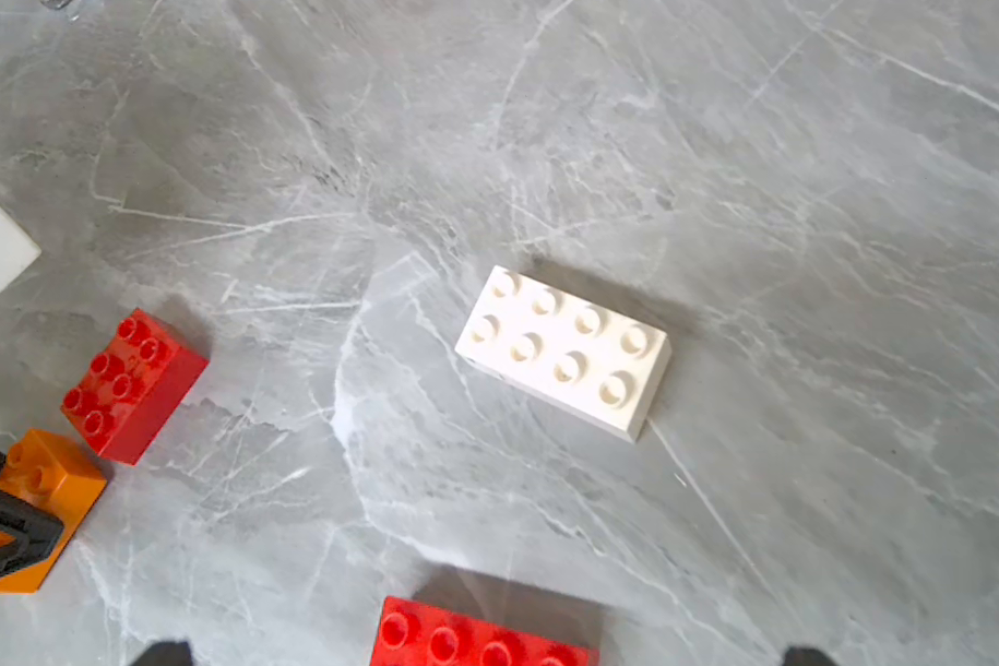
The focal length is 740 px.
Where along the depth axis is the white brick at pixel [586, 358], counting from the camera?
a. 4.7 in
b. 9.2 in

b.

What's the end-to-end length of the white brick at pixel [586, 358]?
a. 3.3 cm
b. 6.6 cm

b.

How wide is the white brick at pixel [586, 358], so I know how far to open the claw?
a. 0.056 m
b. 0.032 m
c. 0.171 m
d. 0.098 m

b.

